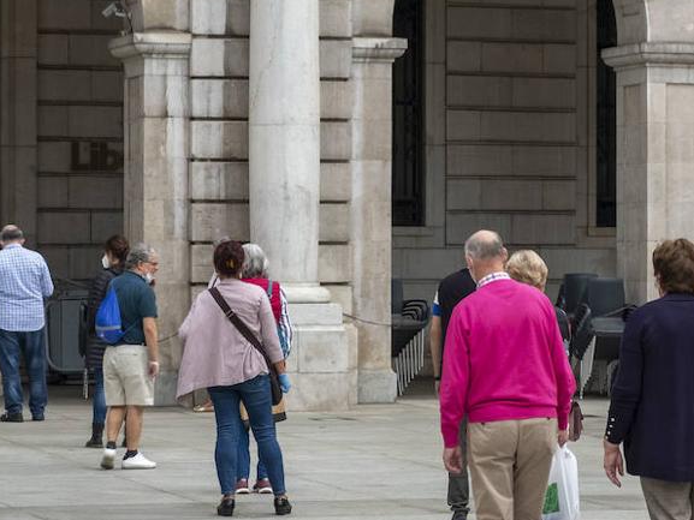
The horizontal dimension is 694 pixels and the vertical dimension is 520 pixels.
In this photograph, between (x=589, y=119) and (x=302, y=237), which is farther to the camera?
(x=589, y=119)

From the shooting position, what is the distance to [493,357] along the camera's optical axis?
410 inches

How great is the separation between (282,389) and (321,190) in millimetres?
8693

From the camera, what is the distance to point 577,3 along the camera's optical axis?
1115 inches

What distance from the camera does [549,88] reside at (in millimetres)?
28187

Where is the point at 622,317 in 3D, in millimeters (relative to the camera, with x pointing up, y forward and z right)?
(-555, 23866, 2647)

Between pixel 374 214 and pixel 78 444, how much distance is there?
5599mm

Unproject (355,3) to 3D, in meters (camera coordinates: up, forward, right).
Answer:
(2.40, 23.11, 0.08)

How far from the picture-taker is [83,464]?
17.2m

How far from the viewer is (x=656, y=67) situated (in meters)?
23.8

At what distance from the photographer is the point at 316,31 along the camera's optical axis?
2259cm

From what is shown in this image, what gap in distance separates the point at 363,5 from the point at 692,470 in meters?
13.8

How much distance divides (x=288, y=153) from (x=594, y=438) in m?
4.41

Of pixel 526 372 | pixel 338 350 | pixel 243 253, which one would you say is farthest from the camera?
pixel 338 350

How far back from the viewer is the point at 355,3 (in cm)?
2311

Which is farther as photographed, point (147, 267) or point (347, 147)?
point (347, 147)

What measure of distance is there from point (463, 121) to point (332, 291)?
536 centimetres

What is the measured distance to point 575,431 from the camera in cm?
1158

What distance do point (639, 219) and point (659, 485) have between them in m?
14.3

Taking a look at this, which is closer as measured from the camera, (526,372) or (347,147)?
(526,372)

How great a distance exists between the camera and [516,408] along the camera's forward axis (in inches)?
409

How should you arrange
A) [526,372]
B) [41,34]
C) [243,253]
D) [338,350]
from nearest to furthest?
[526,372] < [243,253] < [338,350] < [41,34]

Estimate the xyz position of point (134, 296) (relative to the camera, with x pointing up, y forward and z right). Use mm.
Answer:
(-236, 16190, -1392)
